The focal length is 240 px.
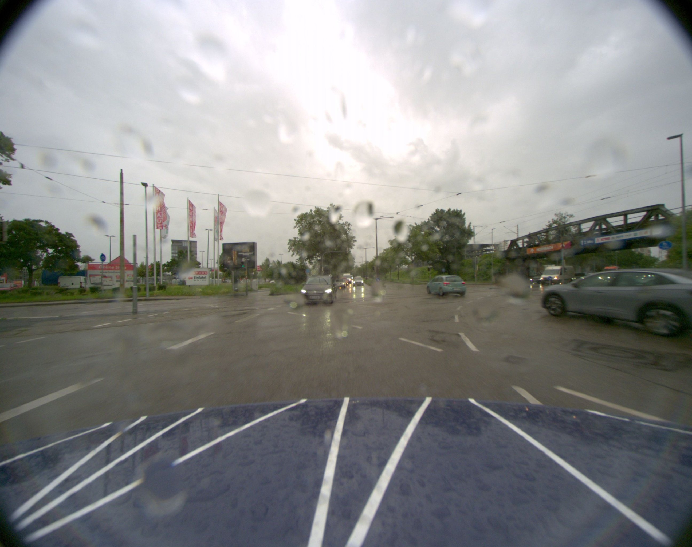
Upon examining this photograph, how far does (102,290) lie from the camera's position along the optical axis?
20.7 metres

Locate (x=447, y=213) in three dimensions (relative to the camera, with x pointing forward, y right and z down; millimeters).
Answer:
(55494, 22744, -14346)

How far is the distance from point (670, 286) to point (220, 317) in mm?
13383

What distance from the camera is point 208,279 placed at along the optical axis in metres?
29.0

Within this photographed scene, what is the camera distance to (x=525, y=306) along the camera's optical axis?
11.9 metres

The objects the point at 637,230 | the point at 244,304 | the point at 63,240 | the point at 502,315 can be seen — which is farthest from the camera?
the point at 63,240

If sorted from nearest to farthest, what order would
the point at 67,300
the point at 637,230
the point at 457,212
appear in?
the point at 67,300, the point at 637,230, the point at 457,212

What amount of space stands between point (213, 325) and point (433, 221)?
59.6 meters

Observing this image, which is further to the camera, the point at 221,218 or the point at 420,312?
the point at 221,218

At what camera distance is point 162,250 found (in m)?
32.4

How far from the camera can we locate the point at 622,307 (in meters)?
6.36

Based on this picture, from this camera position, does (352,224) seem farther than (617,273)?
No

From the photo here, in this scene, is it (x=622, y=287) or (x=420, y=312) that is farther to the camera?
(x=420, y=312)

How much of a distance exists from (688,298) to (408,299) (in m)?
11.4

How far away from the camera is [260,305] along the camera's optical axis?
552 inches

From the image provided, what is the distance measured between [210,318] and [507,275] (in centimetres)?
5483

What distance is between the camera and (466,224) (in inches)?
2177

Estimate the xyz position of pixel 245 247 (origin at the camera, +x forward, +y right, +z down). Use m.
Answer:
(25.67, -10.77, -3.02)

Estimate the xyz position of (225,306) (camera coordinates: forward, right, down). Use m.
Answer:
(13.77, -6.87, 1.72)

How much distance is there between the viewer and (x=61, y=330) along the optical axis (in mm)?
7803

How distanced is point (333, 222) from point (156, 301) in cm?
2607

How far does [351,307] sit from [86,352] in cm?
915

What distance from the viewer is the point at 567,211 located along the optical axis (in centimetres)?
6965
